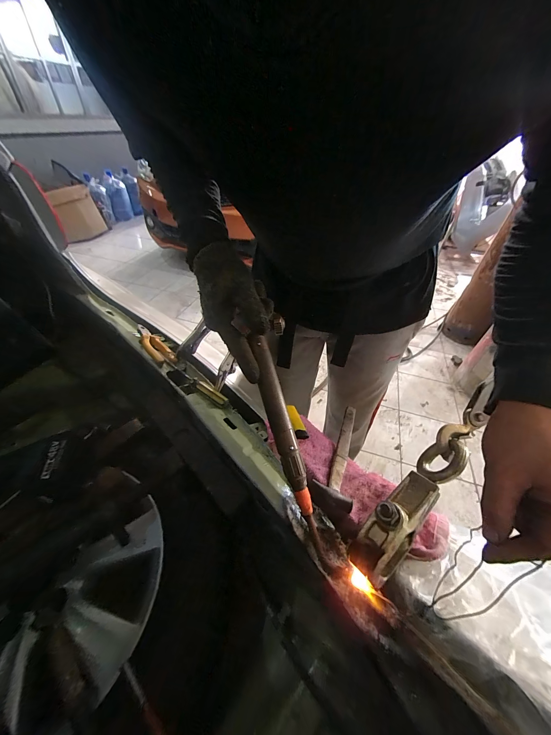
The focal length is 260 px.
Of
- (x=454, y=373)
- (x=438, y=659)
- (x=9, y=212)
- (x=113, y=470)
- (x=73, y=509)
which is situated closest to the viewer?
(x=438, y=659)

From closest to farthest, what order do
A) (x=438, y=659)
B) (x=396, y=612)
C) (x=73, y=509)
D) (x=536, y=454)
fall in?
(x=536, y=454) < (x=438, y=659) < (x=396, y=612) < (x=73, y=509)

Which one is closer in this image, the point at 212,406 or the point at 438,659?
the point at 438,659

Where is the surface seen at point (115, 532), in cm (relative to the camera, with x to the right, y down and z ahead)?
(-27.7, 28.6, 45.8)

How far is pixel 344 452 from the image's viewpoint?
48.3 cm

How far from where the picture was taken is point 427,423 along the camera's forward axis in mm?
1370

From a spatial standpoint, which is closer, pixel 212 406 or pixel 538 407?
pixel 538 407

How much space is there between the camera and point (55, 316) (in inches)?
29.84

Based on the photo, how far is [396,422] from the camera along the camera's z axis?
53.50 inches

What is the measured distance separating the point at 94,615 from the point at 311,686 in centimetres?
34.2

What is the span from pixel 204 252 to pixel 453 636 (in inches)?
19.43

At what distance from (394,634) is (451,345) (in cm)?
200.0

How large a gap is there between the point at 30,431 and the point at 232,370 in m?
0.618

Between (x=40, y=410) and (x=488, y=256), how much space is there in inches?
88.27

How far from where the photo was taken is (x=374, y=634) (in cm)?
27.7

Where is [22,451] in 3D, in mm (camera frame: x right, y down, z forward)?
(-572, 189, 597)

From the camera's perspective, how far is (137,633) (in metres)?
0.410

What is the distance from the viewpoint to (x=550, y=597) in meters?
0.276

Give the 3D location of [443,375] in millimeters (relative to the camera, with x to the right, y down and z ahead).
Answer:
(1043, 51, 1643)

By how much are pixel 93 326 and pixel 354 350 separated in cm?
83.9

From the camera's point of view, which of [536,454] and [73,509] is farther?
[73,509]

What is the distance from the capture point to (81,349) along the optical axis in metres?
0.837

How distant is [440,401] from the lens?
1.494 m
